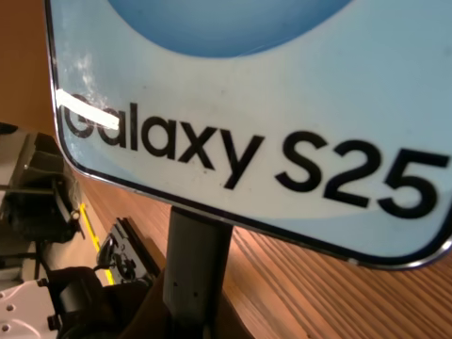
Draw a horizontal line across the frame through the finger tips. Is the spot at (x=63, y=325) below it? yes
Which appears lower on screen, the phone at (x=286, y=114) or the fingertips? the fingertips
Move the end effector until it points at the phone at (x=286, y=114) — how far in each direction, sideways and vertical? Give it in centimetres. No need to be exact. 1 centimetre right and 6 centimetres up
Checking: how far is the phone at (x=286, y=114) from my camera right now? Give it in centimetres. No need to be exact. 4 centimetres
